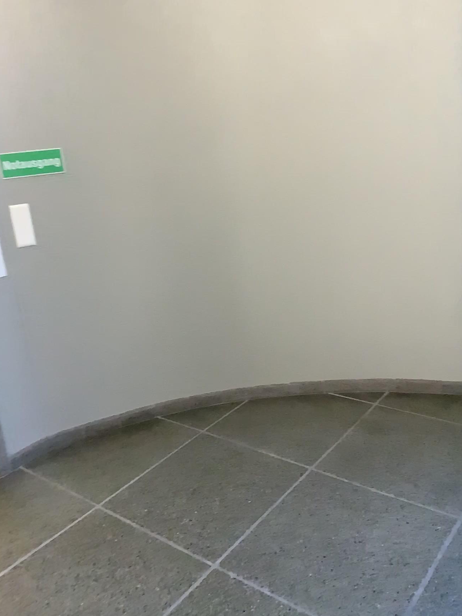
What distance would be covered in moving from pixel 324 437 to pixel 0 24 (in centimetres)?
251

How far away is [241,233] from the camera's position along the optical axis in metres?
3.18

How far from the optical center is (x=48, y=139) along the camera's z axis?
2.77 meters

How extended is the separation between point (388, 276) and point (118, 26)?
75.7 inches

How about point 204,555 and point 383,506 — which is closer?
point 204,555

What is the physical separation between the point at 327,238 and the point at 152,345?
1155 millimetres

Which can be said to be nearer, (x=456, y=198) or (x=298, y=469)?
(x=298, y=469)

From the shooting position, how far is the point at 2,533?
2449 millimetres

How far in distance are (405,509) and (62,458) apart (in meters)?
1.69

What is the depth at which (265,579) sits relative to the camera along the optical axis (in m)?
2.08

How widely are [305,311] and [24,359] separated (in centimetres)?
156

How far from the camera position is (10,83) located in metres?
2.63

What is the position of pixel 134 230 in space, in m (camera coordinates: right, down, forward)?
(-0.52, -0.42, 3.05)

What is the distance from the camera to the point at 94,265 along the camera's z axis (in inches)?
119

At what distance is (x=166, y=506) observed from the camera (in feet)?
8.24

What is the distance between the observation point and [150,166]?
2.98m

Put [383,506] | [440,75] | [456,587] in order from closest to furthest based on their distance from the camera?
[456,587] → [383,506] → [440,75]

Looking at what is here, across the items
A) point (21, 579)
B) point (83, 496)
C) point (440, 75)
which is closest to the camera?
point (21, 579)

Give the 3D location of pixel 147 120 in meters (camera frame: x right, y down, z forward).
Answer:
(-0.43, -0.97, 2.92)

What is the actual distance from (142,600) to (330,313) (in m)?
1.85

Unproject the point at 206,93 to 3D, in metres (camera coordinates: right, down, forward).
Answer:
(-0.13, -1.11, 2.93)

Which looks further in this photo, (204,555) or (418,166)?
(418,166)

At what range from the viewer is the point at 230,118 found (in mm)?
2986
